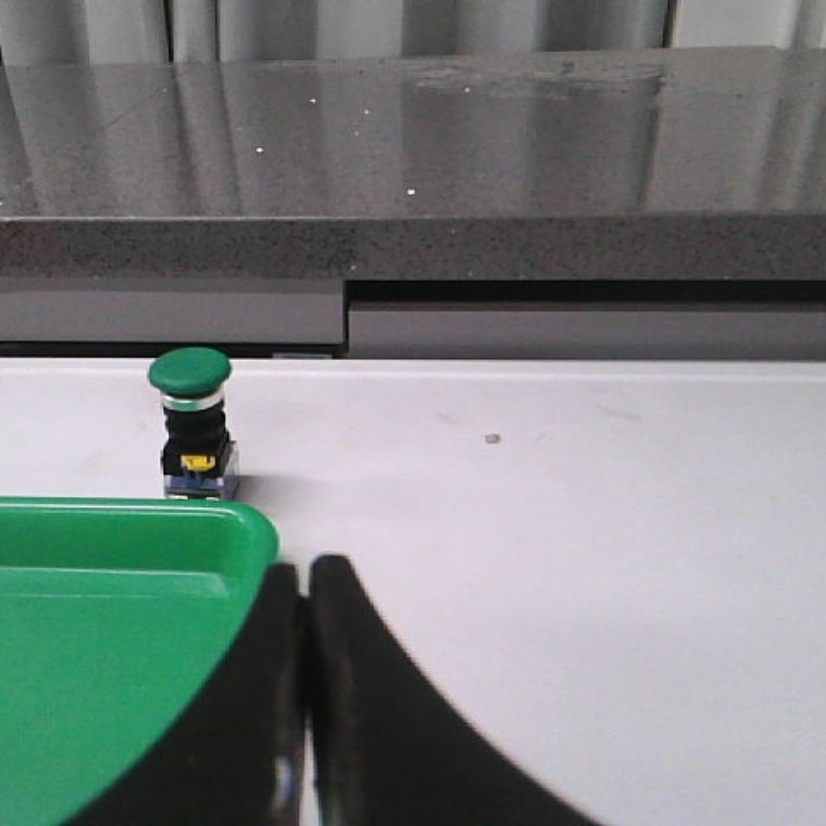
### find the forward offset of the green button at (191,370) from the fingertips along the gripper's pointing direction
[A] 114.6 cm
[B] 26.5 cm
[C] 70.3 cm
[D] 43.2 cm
B

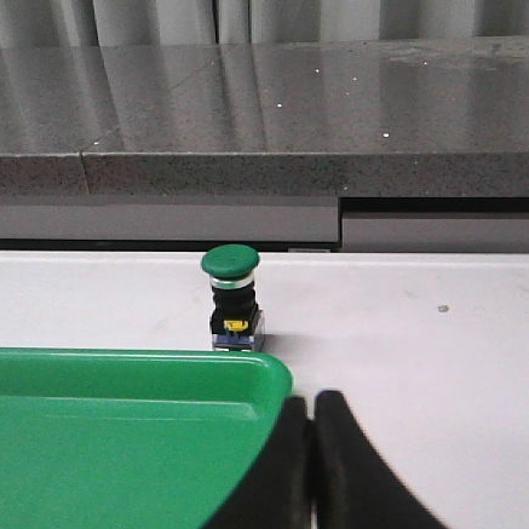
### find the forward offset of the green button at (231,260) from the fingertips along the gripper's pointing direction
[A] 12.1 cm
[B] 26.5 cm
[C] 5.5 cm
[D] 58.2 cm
B

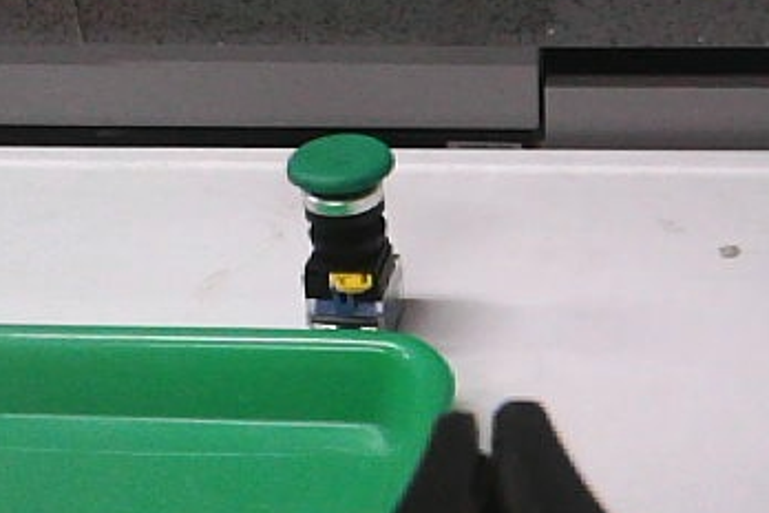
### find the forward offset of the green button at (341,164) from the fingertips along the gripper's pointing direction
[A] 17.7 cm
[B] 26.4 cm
B

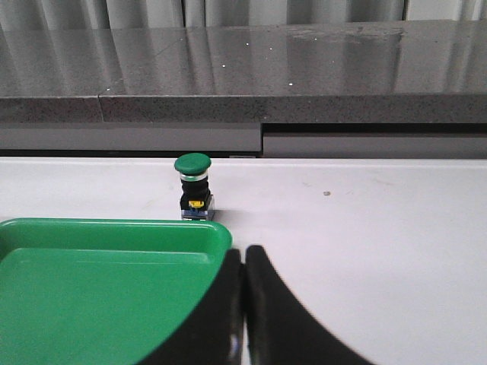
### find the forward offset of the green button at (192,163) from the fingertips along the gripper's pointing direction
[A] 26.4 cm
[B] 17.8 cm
A

